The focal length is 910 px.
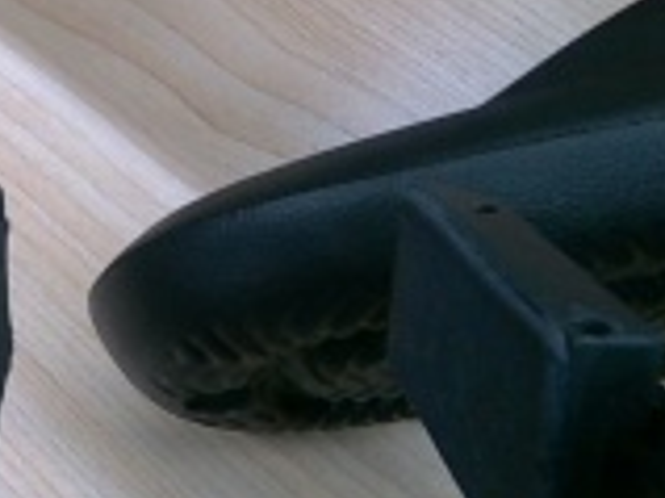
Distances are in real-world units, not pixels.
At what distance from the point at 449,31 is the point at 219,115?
63 mm

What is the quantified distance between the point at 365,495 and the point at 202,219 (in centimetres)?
9.3

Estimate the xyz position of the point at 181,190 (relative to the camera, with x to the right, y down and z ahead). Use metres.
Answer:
(-0.036, -0.014, 0.215)

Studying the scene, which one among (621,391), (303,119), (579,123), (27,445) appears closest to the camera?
(621,391)

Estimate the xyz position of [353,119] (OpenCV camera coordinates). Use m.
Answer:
(0.004, -0.032, 0.228)

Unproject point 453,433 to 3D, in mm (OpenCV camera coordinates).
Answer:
(11, 18, 94)

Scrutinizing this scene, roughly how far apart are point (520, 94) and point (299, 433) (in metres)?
0.098

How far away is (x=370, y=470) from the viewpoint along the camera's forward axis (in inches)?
8.24

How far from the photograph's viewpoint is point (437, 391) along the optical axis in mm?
97

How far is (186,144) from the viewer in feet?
0.715

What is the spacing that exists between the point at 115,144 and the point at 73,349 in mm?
50

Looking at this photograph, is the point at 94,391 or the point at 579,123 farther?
the point at 94,391

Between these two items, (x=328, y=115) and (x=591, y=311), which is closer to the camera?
(x=591, y=311)

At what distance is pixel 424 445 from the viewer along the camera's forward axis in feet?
0.698

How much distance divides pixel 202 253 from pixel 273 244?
11 mm

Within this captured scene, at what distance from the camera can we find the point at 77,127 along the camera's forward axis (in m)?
0.213

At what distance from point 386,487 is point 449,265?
12.7 cm

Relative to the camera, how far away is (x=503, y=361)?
3.29 inches

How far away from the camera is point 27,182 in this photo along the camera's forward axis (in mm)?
208

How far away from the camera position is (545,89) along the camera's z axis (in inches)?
5.55

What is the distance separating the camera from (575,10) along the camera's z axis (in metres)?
0.246

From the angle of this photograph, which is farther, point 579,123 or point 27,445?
point 27,445

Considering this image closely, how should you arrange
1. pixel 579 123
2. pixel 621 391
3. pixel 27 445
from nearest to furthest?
1. pixel 621 391
2. pixel 579 123
3. pixel 27 445
